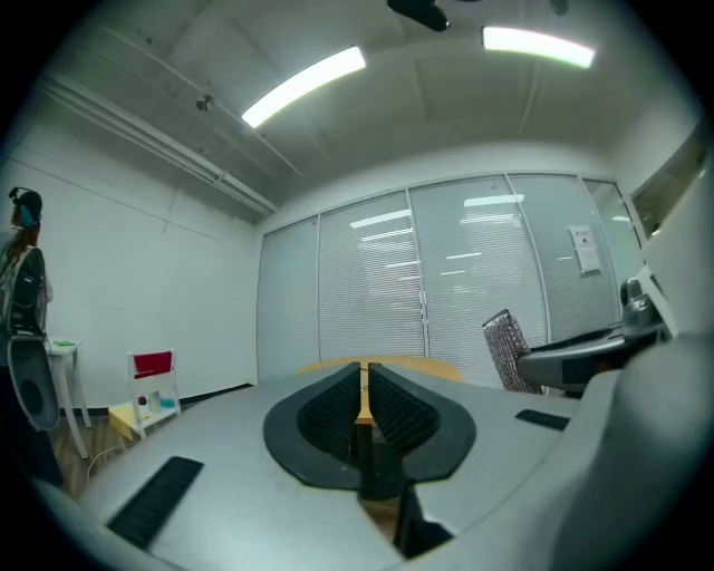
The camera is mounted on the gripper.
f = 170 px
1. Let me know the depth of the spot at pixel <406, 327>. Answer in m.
The depth is 1.413 m.
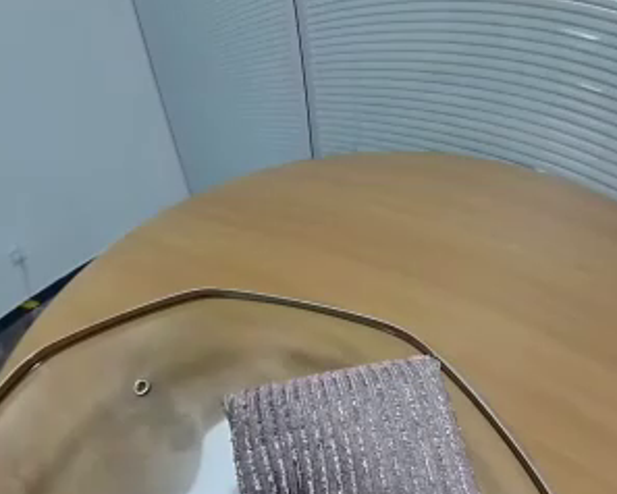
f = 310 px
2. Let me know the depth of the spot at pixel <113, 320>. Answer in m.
The depth is 0.270 m.
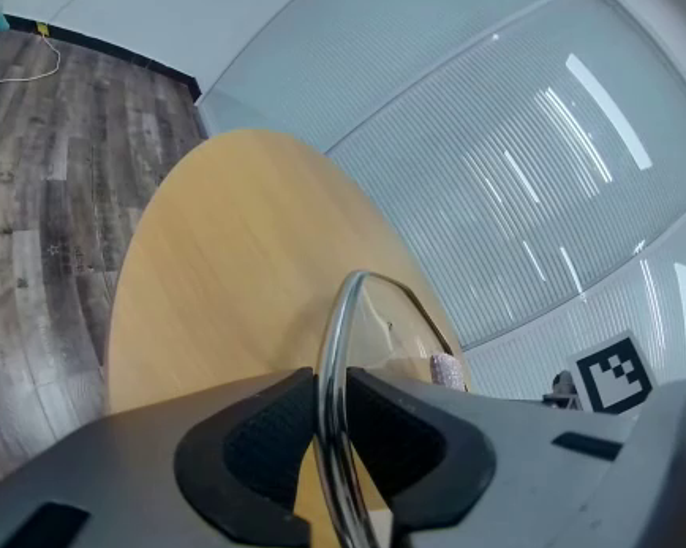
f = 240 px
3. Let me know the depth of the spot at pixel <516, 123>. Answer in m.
The depth is 0.717 m.
